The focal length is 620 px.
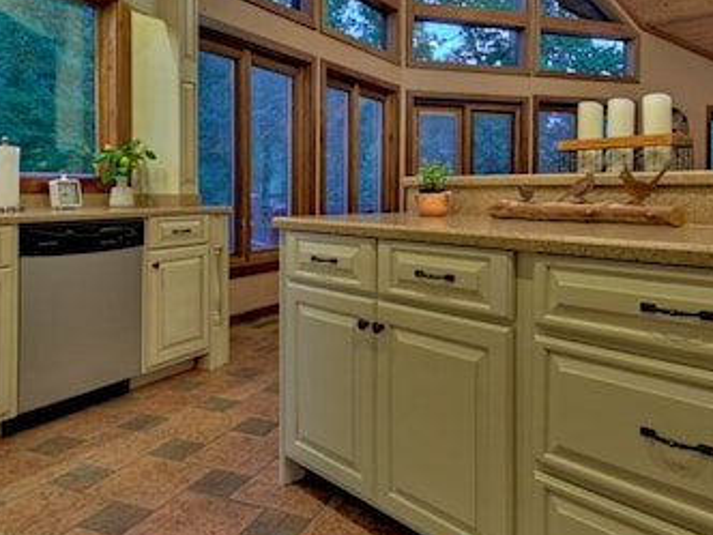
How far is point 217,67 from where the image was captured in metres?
4.27

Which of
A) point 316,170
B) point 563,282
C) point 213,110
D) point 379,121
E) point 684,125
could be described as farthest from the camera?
point 684,125

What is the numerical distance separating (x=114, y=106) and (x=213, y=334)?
1391 millimetres

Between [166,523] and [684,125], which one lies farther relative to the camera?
[684,125]

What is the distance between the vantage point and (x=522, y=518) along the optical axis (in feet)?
4.92

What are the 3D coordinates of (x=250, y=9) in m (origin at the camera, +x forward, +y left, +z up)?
(4.32, 0.78, 1.89)

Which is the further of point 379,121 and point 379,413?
point 379,121

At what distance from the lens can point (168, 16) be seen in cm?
325

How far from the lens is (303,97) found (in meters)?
5.10

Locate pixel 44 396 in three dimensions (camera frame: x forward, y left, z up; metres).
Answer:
(2.65, 1.32, -0.53)

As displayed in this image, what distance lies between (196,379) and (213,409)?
484mm

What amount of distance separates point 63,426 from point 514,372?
2065 millimetres

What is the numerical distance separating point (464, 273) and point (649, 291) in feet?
1.46

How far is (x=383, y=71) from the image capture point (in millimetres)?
6147

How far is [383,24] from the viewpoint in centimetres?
638

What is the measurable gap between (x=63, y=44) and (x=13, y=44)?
279mm

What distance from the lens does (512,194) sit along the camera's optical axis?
240cm

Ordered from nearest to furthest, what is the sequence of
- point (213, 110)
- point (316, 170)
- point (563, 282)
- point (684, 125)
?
point (563, 282) → point (213, 110) → point (316, 170) → point (684, 125)

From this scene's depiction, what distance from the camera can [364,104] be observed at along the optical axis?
20.2 ft

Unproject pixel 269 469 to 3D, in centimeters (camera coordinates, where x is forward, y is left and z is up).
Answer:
(231, 32, -71)

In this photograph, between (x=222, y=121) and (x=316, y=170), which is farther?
(x=316, y=170)

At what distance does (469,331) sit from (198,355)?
2263mm

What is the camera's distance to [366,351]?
6.02 feet
